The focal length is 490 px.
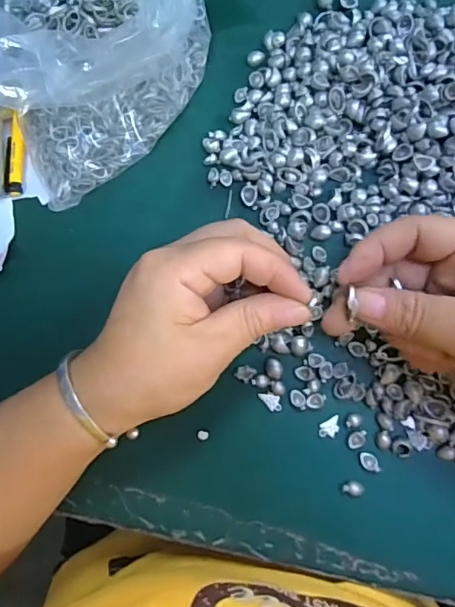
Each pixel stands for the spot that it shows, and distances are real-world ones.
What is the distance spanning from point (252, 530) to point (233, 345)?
0.392ft

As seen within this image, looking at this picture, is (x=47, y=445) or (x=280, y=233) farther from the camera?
(x=280, y=233)

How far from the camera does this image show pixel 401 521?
286 millimetres

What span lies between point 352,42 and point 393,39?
24 mm

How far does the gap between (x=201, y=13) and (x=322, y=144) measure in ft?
0.39

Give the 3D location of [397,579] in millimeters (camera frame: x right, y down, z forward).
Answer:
(86, 139, 285)

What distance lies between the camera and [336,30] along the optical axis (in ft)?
1.01

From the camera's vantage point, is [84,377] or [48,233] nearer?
[84,377]

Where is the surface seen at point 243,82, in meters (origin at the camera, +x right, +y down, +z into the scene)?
(0.011, -0.148, 0.315)

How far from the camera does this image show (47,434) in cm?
22.9

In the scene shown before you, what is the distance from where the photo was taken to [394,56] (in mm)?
294

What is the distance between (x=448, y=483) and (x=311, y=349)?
97 mm

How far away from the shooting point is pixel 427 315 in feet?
0.72

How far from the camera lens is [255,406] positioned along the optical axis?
292 mm

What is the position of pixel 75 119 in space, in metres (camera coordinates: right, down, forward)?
(-0.095, -0.116, 0.291)

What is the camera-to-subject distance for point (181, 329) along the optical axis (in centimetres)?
21.7

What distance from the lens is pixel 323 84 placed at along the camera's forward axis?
0.29 m

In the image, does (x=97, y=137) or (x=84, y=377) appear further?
(x=97, y=137)

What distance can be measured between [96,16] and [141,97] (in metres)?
0.06

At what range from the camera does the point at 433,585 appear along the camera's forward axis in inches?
11.17

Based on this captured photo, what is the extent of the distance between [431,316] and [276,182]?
12.9 centimetres
